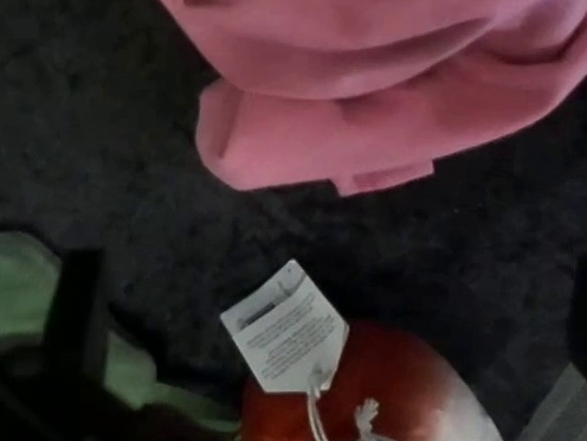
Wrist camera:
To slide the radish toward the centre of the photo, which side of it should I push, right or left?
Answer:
right
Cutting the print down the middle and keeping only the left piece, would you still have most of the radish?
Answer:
no
